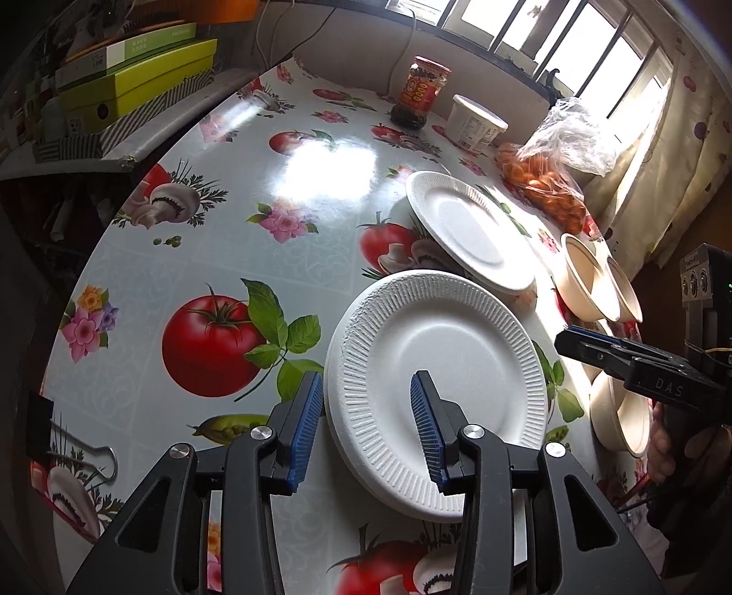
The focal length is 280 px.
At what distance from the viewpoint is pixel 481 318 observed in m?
0.22

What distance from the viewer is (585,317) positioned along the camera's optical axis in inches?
10.46

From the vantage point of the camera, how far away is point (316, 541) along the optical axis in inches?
4.47

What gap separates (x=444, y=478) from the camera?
0.215 feet

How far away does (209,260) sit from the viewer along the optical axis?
18.2 cm

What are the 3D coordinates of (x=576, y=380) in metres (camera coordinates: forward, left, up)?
(0.237, -0.233, -0.080)

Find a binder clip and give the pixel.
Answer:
(68,444)

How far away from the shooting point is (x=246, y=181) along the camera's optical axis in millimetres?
234

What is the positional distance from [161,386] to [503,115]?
0.85 metres

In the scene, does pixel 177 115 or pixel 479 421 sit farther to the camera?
pixel 177 115

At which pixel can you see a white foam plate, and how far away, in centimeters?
(438, 365), 19.3 centimeters

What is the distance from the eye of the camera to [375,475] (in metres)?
0.12

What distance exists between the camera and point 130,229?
166 millimetres

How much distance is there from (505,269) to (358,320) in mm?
191

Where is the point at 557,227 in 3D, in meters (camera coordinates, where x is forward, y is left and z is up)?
(0.430, -0.370, 0.152)

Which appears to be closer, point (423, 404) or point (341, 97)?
point (423, 404)

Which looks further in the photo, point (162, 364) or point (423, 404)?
point (162, 364)

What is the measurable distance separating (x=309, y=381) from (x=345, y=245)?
0.14 metres

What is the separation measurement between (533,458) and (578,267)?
36.6cm
